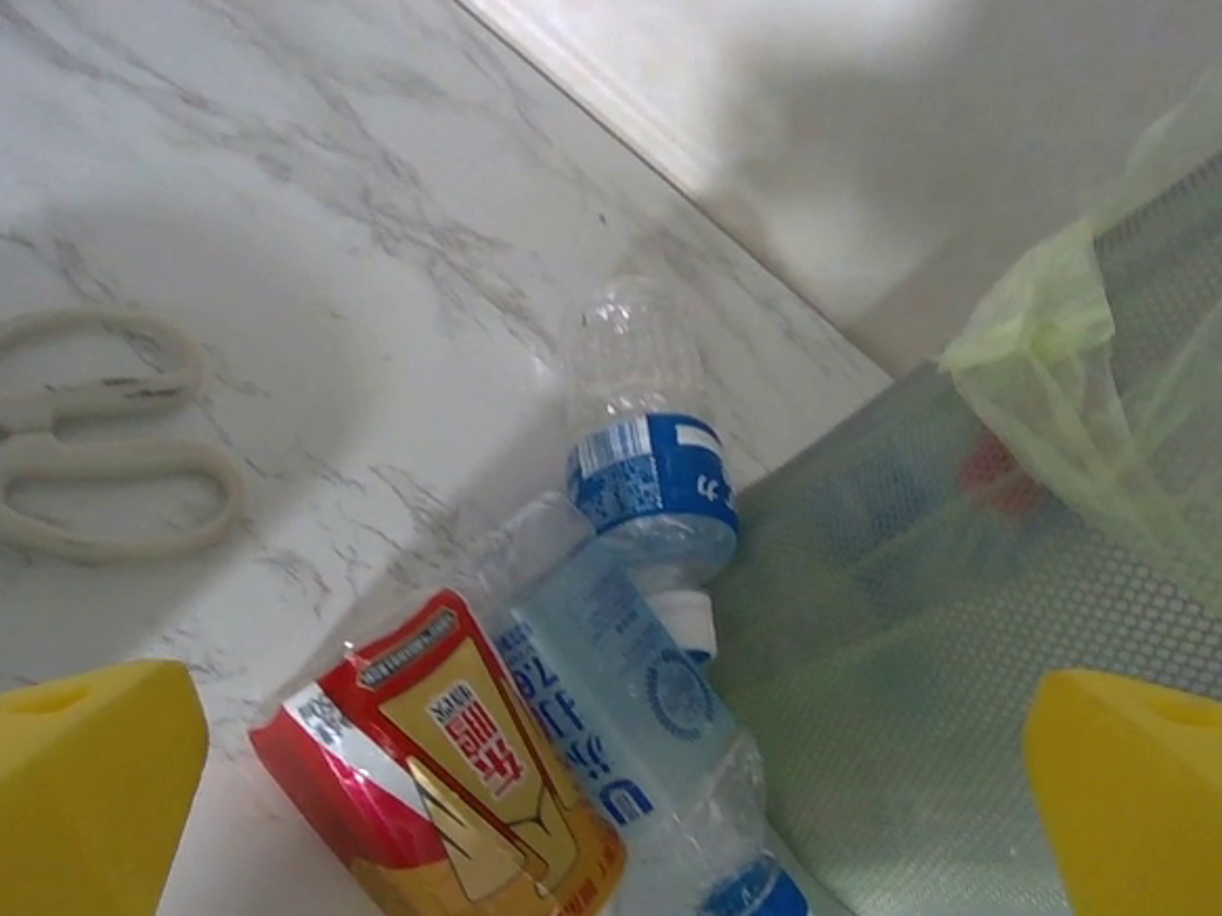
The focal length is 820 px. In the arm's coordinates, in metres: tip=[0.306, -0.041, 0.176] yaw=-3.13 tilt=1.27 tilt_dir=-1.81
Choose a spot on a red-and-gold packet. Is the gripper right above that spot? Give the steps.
Red-and-gold packet: at (451, 782)
Spot straight below the gripper: (191, 900)
Offset right in the picture ≈ 0.037 m
Offset up in the picture ≈ 0.024 m
Picture right, in the arm's axes = (cos(yaw), sin(yaw)) = (cos(-3.13), sin(-3.13)) = (-1.000, -0.012)
Picture up, in the arm's axes = (-sin(yaw), cos(yaw)) = (0.012, -1.000)
Move = offset right * picture right + offset up * picture up = 0.037 * (-1.000, -0.012) + 0.024 * (0.012, -1.000) = (-0.037, -0.024) m
Goal = tip + move = (0.306, -0.041) + (-0.037, -0.024) = (0.269, -0.065) m
Length of the move = sqrt((-0.037)^2 + (-0.024)^2) = 0.044 m
Lined up (within 0.02 m)? 0.044 >= 0.02, so no
